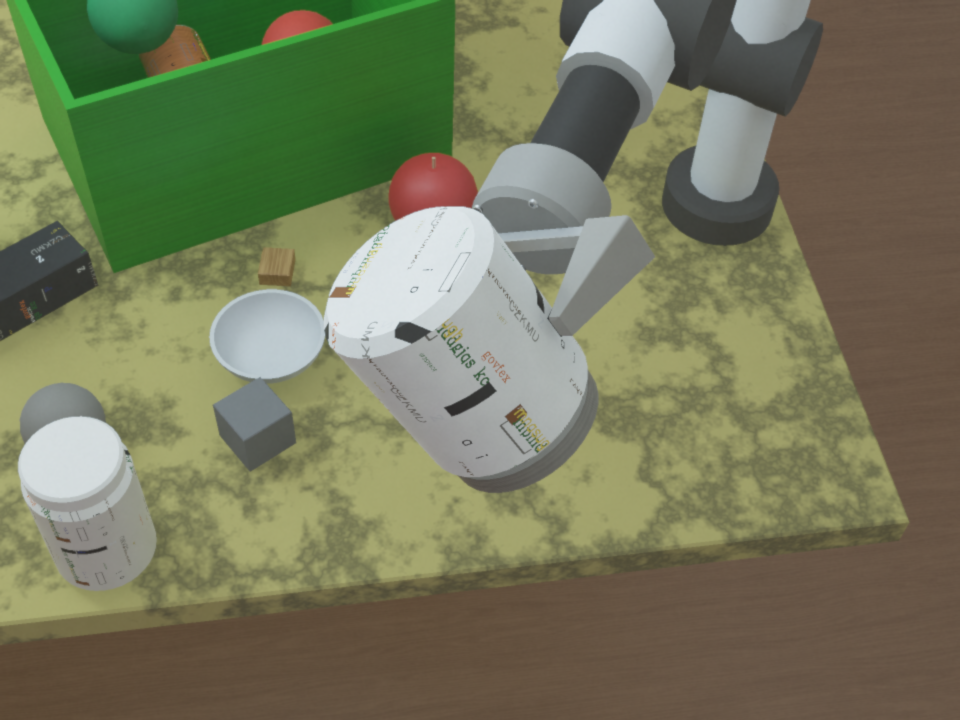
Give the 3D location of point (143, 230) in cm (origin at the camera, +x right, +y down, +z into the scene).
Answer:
(-26.2, -10.1, 100.9)

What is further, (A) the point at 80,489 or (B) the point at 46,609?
(B) the point at 46,609

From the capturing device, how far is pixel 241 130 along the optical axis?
3.220 feet

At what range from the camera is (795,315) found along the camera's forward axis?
1024 millimetres

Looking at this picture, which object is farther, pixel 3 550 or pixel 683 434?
pixel 683 434

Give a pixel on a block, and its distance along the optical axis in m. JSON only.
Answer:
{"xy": [276, 266], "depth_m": 1.018}

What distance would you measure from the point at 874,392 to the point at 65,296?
3.874 feet

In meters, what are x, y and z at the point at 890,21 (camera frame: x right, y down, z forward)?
(0.729, -0.601, 2.303)

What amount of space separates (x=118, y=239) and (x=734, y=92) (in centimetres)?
48.1

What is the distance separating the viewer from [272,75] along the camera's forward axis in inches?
37.66

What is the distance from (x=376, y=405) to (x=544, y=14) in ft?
1.590

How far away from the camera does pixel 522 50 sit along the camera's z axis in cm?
121.1

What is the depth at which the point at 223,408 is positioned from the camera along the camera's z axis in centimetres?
90.3

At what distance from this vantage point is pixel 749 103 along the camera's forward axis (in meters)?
0.967

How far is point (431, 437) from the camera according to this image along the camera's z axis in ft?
1.895

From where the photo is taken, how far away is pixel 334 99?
100.3cm

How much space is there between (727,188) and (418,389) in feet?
1.826

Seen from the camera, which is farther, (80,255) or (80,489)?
(80,255)
